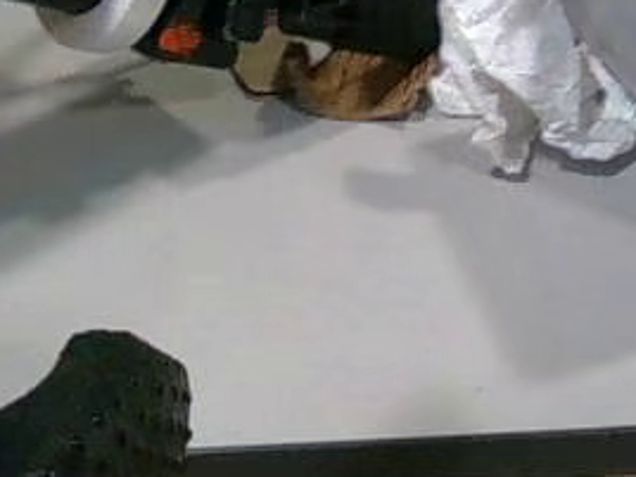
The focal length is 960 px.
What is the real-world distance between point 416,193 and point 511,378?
0.229 ft

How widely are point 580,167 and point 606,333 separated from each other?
0.209 ft

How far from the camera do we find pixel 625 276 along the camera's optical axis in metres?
0.224

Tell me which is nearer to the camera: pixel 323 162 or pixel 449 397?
pixel 449 397

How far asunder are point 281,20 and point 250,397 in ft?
0.355

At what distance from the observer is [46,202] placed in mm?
269

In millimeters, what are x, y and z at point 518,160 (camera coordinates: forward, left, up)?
(252, -53, 21)

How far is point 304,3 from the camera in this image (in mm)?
261

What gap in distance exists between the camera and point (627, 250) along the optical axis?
0.230 meters

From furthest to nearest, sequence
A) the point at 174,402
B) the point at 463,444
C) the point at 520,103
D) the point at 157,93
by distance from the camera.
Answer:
the point at 157,93
the point at 520,103
the point at 463,444
the point at 174,402

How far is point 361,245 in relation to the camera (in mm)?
243

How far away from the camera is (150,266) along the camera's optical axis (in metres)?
0.244

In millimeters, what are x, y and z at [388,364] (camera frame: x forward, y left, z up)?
(211, -16, -28)

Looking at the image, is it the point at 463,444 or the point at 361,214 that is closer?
the point at 463,444

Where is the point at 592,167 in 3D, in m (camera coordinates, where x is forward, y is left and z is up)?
(0.258, -0.075, 0.020)

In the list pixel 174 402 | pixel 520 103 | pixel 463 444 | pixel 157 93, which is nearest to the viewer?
pixel 174 402

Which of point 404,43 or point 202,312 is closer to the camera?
point 202,312

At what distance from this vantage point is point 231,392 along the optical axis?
0.686ft

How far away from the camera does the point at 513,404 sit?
0.650 feet

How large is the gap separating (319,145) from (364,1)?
42 mm

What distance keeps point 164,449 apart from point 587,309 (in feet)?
0.474

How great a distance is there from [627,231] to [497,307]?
0.043m

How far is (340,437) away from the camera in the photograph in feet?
0.646
